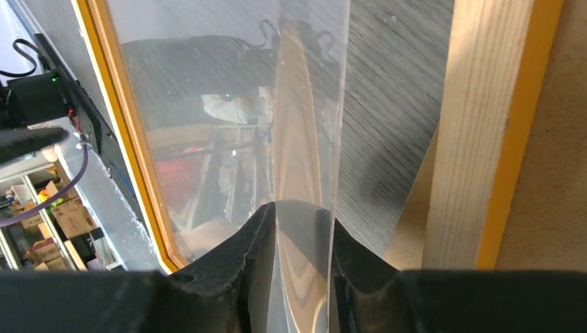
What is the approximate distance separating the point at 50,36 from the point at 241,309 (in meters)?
0.569

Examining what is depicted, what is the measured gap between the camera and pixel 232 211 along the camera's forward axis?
0.831ft

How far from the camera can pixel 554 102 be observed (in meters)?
0.083

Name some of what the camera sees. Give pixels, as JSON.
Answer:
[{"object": "clear sheet", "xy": [223, 76]}]

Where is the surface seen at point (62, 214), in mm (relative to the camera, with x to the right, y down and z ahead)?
(-2169, 445, 3304)

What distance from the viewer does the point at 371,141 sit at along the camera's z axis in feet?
0.437

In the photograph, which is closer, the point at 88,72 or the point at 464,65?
the point at 464,65

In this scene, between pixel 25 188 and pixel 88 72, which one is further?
pixel 25 188

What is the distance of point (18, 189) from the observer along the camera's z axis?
3398 mm

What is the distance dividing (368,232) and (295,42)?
0.282ft

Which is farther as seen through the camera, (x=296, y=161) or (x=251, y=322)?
(x=296, y=161)

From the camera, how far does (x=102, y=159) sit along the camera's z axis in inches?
20.32

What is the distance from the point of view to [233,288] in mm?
65

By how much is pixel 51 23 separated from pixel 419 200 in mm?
528

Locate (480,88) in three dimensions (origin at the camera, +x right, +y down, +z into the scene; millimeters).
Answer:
(42, -17, 78)

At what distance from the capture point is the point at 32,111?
0.468 metres

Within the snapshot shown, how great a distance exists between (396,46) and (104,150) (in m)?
0.481

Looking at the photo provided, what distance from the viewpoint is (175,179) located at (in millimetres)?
320
